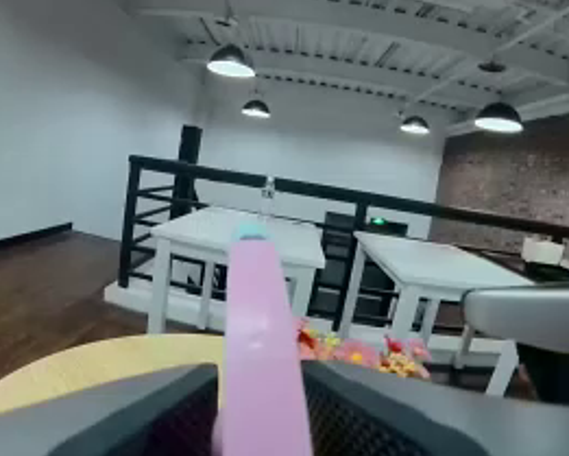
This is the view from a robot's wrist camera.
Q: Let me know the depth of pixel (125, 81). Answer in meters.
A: 3.744
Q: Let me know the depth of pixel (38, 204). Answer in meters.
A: 2.802
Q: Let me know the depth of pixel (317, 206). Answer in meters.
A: 6.338
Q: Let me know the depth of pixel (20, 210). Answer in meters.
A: 2.579
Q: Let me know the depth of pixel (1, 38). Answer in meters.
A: 1.801
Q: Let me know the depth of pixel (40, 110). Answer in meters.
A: 2.503
